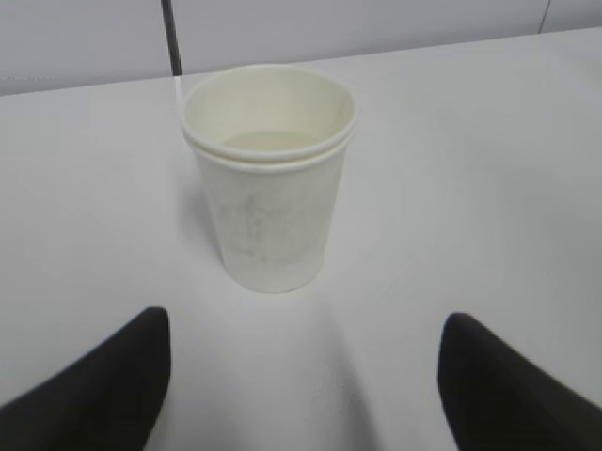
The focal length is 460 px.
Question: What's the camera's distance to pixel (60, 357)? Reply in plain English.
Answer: Pixel (60, 357) is at a depth of 7.4 in.

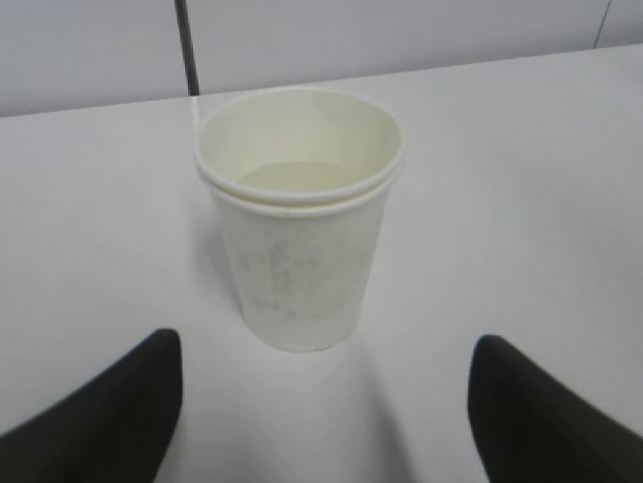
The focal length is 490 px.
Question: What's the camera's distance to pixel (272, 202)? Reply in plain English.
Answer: Pixel (272, 202) is at a depth of 5.6 in.

